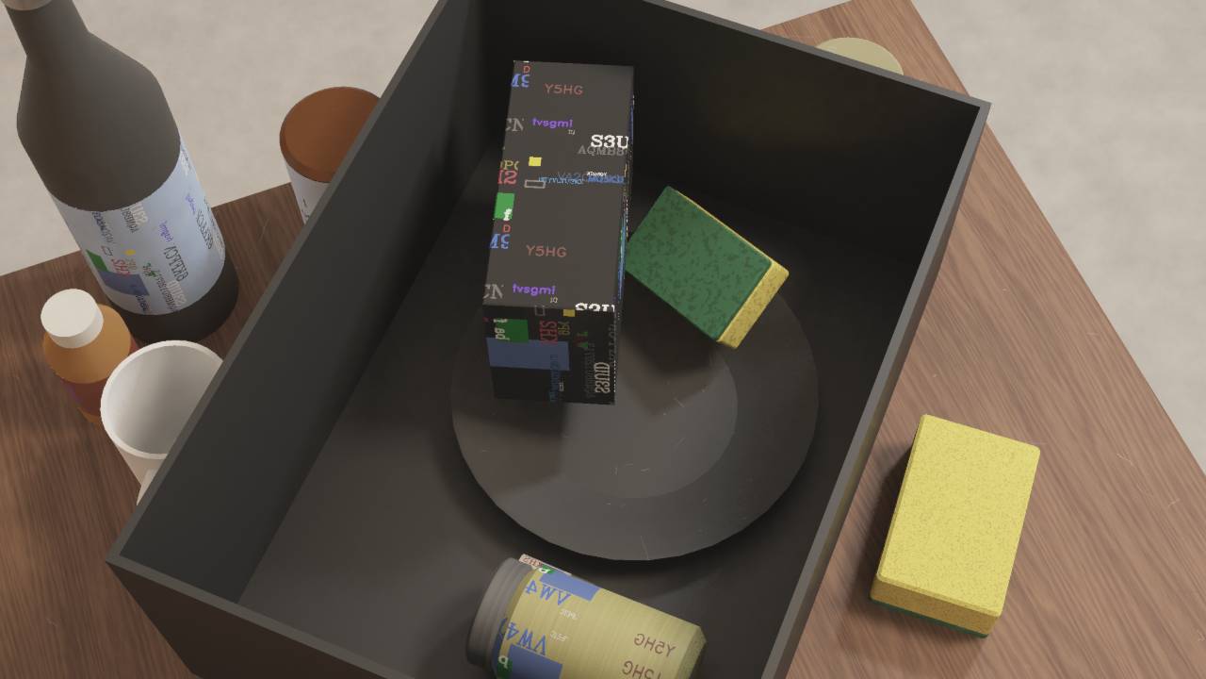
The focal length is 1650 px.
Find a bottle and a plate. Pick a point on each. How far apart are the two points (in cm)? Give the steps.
Bottle: at (84, 346), depth ≈ 90.8 cm
Plate: at (659, 440), depth ≈ 95.8 cm
Gap across the image ≈ 32.2 cm
Depth gap = 95.8 − 90.8 = 5.0 cm
Total distance = √(gap across the image² + depth gap²) = √(32.2² + 5.0²) = 32.6 cm
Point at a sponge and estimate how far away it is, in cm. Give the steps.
Position in the image: (955, 526)
Opposite edges: (930, 621), (983, 431)
Size in pixels = √((983 − 930)² + (621 − 431)²) = 197 px
Physical size ≈ 10.9 cm
Depth = focal length × physical size ÷ size in pixels = 1650 × 10.9 ÷ 197 = 91.3 cm
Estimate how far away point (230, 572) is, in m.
0.893
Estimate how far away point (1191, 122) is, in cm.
220.5
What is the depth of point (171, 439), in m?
0.965
